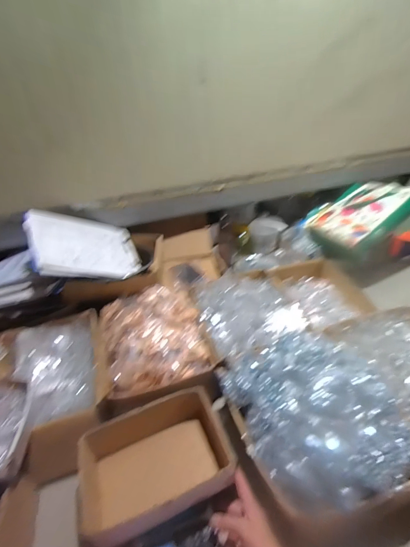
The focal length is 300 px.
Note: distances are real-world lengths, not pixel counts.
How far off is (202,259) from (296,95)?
606 mm

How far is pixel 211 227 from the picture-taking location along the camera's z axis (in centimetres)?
106.9

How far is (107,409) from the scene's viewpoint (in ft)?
2.042

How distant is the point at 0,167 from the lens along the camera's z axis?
868 mm

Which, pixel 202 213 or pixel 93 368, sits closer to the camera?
pixel 93 368

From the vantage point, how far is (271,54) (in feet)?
2.841

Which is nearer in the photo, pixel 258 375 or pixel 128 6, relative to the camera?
pixel 258 375

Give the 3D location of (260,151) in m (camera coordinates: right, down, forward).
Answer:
(0.189, -0.416, 1.010)

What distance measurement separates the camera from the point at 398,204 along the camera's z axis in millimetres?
936

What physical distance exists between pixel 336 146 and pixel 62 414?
3.784 feet

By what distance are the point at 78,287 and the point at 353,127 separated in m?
1.046

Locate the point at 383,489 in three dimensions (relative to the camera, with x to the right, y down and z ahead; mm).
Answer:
(264, 320, 438)

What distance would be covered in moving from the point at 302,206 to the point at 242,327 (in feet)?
2.912

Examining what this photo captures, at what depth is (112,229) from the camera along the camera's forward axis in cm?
99.1

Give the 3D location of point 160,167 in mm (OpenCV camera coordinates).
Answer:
(-155, -369, 1029)

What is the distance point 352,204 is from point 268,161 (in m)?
0.319

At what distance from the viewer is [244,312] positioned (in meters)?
0.761

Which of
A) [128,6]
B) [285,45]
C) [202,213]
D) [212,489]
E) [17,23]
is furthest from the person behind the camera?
[202,213]

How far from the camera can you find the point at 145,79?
2.729 ft

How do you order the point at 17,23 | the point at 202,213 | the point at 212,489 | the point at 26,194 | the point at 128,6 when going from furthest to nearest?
the point at 202,213, the point at 26,194, the point at 128,6, the point at 17,23, the point at 212,489

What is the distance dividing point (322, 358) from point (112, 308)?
552 millimetres

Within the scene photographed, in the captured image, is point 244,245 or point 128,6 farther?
point 244,245

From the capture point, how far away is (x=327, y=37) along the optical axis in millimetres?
867
